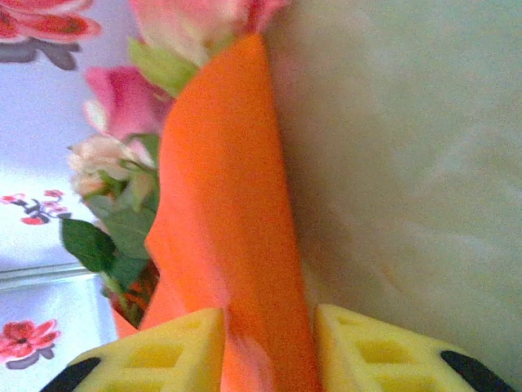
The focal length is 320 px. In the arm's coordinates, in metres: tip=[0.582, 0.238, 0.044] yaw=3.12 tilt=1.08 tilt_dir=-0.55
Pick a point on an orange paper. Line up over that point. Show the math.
Orange paper: at (222, 244)
Spot straight below the gripper: (269, 321)
Gap right in the picture ≈ -0.005 m
Gap up in the picture ≈ 0.023 m
Picture right, in the arm's axes = (cos(yaw), sin(yaw)) = (cos(3.12), sin(3.12)) = (-1.000, 0.022)
Picture up, in the arm's axes = (-sin(yaw), cos(yaw)) = (-0.022, -1.000)
Move = gap right × picture right + gap up × picture up = -0.005 × (-1.000, 0.022) + 0.023 × (-0.022, -1.000) = (0.004, -0.023) m
New position = tip + move = (0.582, 0.238) + (0.004, -0.023) = (0.586, 0.215) m
Distance to move = √(0.004² + (-0.023)²) = 0.023 m
Lined up before the move (within 0.02 m)? 0.023 ≥ 0.02, so no
